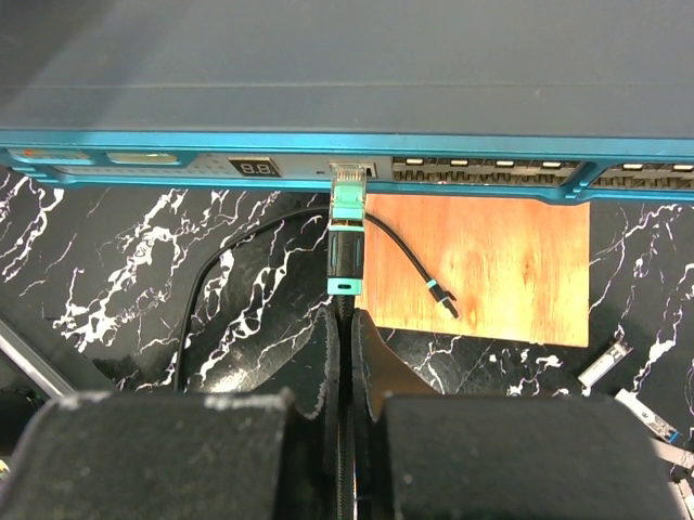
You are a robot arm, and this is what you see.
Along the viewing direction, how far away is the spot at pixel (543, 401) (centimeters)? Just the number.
3.4
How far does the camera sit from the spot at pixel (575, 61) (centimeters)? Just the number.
12.0
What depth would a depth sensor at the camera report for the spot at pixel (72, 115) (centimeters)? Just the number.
13.8
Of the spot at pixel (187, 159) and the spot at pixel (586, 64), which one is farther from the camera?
spot at pixel (187, 159)
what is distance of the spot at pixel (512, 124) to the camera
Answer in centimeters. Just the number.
11.9
